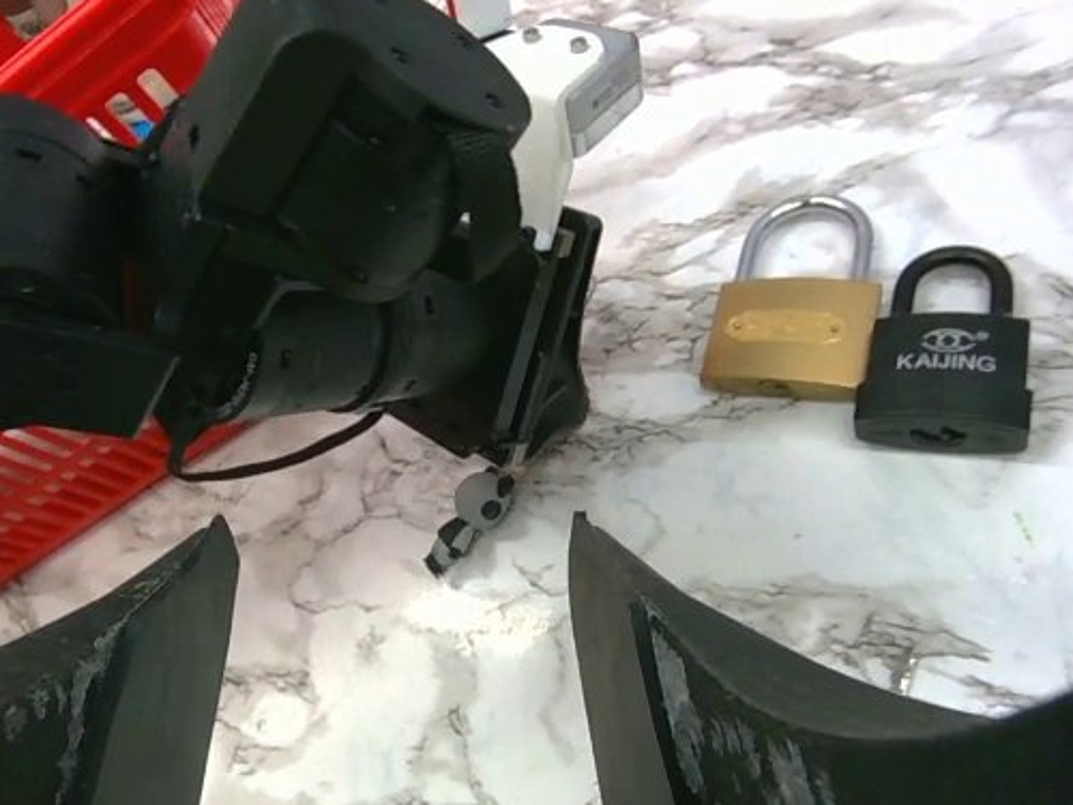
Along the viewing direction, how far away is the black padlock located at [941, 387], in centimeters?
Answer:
Approx. 30.5 centimeters.
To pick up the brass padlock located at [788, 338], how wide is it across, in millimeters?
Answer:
Approx. 62 millimeters.
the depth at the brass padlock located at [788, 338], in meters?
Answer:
Approx. 0.354 meters.
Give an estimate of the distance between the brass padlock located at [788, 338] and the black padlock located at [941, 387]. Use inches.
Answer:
Approx. 2.5 inches.
